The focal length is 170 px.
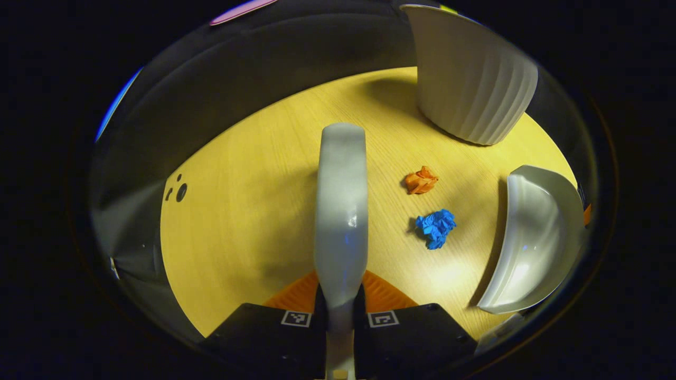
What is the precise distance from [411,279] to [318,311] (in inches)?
5.13

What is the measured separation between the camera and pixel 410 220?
178 mm

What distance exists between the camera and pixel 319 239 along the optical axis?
0.316ft

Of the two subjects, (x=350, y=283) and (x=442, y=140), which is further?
(x=442, y=140)

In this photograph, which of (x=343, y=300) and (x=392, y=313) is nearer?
(x=392, y=313)

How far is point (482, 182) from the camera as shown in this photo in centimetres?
18.1

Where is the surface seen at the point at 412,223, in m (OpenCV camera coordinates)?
(0.085, 0.039, 0.177)

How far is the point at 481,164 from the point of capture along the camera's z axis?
0.189m

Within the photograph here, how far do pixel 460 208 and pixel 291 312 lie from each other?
0.217 metres

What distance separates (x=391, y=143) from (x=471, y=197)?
0.143 metres

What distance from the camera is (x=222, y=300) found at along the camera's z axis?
157mm

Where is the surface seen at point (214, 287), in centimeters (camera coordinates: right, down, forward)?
(-18.7, 16.1, 16.4)

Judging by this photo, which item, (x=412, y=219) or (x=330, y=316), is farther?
(x=412, y=219)

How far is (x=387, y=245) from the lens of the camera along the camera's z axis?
173mm

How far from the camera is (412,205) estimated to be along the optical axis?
0.604 ft

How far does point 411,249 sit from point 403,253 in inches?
0.42

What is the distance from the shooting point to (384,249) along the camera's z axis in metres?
0.172
